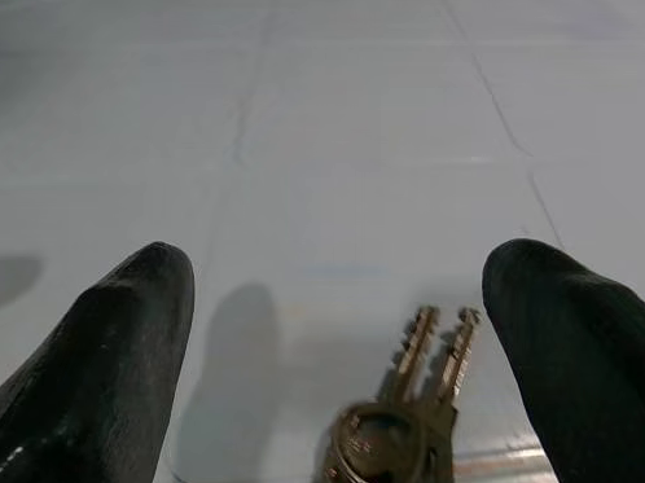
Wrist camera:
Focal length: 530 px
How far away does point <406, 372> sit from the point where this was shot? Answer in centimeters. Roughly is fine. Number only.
12

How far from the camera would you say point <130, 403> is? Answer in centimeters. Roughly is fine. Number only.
7

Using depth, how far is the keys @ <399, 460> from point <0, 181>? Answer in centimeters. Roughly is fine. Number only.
15

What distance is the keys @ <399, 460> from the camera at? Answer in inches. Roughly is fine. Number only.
4

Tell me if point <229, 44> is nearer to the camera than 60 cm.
Yes

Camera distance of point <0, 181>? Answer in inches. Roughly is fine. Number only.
6

